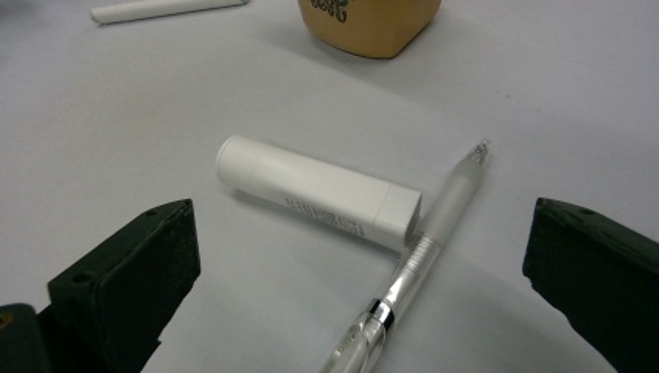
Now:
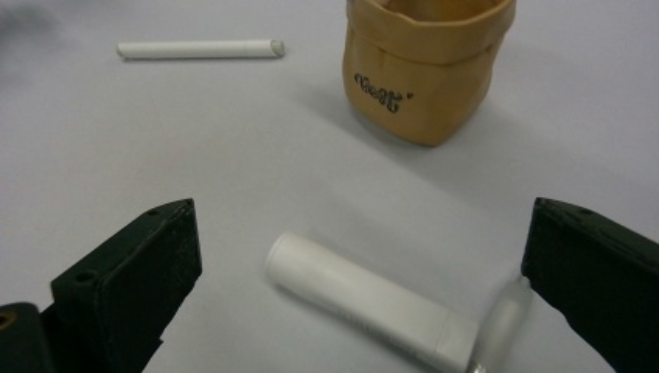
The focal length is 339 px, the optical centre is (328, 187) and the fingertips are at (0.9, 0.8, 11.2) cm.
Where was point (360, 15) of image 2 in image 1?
out of view
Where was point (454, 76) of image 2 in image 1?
out of view
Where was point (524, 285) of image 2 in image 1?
[475, 160]
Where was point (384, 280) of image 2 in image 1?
[329, 165]
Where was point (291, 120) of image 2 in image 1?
[254, 55]
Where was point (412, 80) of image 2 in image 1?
out of view
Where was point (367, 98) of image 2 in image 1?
[318, 14]
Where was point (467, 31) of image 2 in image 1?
out of view
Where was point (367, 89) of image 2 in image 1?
[316, 2]
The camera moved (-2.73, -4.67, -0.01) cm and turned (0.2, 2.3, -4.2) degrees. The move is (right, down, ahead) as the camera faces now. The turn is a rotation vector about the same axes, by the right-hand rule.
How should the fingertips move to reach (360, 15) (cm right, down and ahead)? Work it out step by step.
Match in image 1: out of view, so can't triangulate
Depth by eye: about 15.4 cm
Right of the camera = (x - centre x) * depth / focal length = (360 - 328) * 15.4 / 339 = 1.5 cm
Down from the camera = (y - centre y) * depth / focal length = (15 - 187) * 15.4 / 339 = -7.8 cm
From the fingertips = (right, down, depth) - fingertips = (1.5, -7.8, 15.4) - (0.9, 0.8, 11.2) = (0.6, -8.6, 4.2) cm
If I closed now, would that point be between the fingertips? no
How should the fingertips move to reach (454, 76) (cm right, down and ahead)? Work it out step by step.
Match in image 1: out of view, so can't triangulate
Depth by eye: about 15.4 cm
Right of the camera = (x - centre x) * depth / focal length = (454 - 328) * 15.4 / 339 = 5.7 cm
Down from the camera = (y - centre y) * depth / focal length = (76 - 187) * 15.4 / 339 = -5.0 cm
From the fingertips = (right, down, depth) - fingertips = (5.7, -5.0, 15.4) - (0.9, 0.8, 11.2) = (4.8, -5.8, 4.2) cm
If I closed now, would that point be between the fingertips? no
